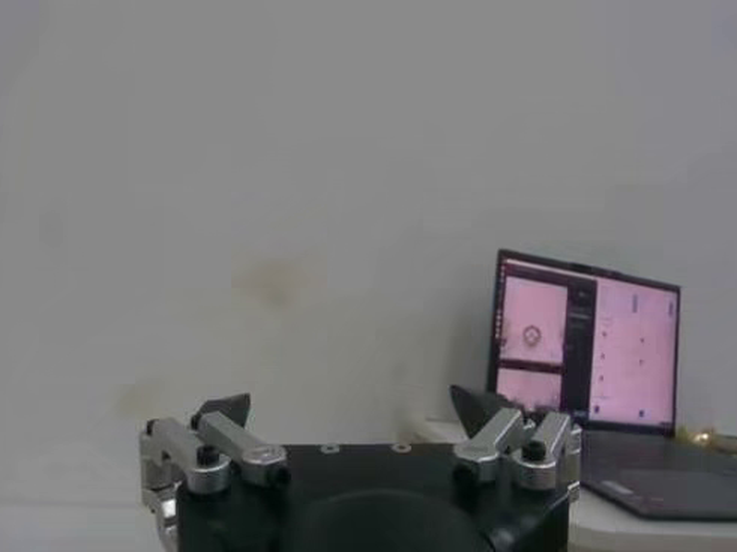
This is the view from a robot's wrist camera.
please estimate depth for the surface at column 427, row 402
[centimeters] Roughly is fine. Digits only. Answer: 74
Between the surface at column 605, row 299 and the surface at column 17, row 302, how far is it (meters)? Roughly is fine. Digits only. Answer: 0.81
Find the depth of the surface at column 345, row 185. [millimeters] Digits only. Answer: 711
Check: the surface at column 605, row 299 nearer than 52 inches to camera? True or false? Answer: true
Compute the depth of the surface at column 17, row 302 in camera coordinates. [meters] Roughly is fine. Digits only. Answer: 0.58
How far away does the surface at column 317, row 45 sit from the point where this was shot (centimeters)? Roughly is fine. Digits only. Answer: 70
